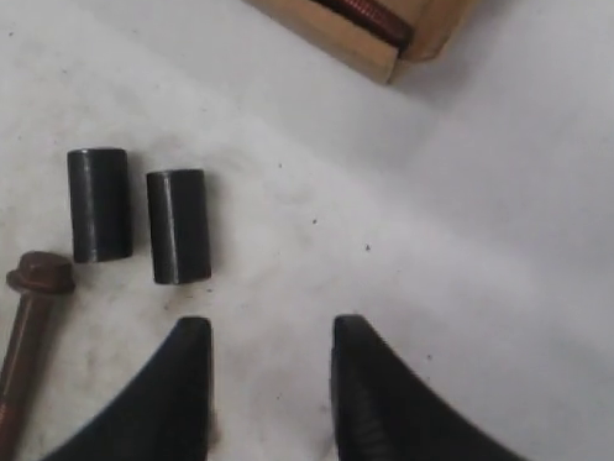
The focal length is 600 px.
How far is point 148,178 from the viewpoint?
0.18 metres

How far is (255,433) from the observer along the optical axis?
20.0 cm

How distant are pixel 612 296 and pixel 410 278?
6.1cm

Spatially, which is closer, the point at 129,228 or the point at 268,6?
the point at 268,6

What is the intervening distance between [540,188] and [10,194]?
0.557 feet

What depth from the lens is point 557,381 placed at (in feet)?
0.65

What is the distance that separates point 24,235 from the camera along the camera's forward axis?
196 millimetres

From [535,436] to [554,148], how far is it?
89 millimetres

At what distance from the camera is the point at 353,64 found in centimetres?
17.7

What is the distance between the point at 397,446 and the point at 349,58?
0.12 metres

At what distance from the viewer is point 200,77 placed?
19.1 centimetres

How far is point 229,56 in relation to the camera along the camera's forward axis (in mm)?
190

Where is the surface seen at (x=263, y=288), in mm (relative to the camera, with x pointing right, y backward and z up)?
(-14, -196, -19)

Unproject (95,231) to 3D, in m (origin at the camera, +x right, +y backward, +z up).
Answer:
(-0.064, -0.180, 0.000)

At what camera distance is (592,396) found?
7.76 inches

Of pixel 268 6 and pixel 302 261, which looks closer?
pixel 268 6

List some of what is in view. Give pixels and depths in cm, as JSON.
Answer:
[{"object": "loose rusty bolt", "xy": [24, 360], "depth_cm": 18.9}]
